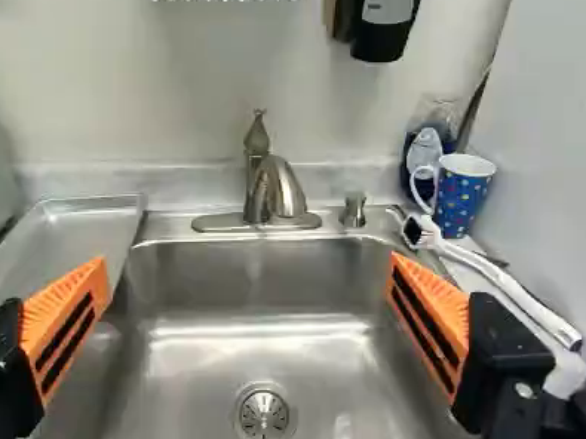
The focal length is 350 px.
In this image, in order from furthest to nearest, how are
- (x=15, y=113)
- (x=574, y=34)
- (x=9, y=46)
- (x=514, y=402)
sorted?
(x=15, y=113)
(x=9, y=46)
(x=574, y=34)
(x=514, y=402)

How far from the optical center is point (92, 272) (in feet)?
0.52

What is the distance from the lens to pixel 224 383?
66.4 centimetres

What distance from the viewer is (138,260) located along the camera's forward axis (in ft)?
2.08

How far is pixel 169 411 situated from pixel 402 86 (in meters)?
0.73

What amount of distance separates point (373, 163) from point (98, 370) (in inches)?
24.56

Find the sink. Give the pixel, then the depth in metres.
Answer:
(261, 286), 0.724 metres

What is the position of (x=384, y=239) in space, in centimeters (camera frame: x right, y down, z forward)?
(17.0, 3.5, 70.1)

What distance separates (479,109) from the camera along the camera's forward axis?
0.68 m

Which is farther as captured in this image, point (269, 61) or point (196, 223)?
point (196, 223)

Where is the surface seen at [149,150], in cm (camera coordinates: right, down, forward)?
(-30.2, -14.4, 70.3)

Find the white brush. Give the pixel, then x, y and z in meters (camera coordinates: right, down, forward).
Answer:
[506, 286], at (0.321, 0.099, 0.595)

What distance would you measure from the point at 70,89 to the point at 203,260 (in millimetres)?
413

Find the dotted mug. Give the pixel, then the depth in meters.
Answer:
(462, 192), 0.643 meters

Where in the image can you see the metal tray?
(61, 248)

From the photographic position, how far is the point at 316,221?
28.56 inches

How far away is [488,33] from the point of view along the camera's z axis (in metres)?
0.66

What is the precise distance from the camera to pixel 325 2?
1.951 ft

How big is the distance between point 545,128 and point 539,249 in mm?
178

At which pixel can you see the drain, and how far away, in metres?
(261, 414), 0.635 metres

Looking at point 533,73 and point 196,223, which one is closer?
point 533,73

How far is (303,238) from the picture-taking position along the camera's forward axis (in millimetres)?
692
